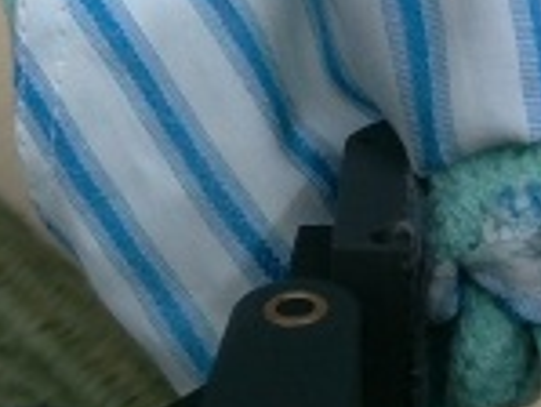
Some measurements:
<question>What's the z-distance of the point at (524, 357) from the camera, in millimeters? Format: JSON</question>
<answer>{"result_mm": 90}</answer>
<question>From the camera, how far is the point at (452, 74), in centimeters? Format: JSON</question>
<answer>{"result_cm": 8.6}</answer>
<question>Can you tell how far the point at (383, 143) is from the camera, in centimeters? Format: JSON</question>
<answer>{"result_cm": 9.6}</answer>
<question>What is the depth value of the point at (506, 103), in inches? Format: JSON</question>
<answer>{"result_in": 3.4}</answer>
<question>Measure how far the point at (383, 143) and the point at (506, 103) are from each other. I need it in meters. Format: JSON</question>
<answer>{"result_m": 0.017}</answer>
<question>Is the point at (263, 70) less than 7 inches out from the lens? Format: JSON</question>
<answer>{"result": true}</answer>
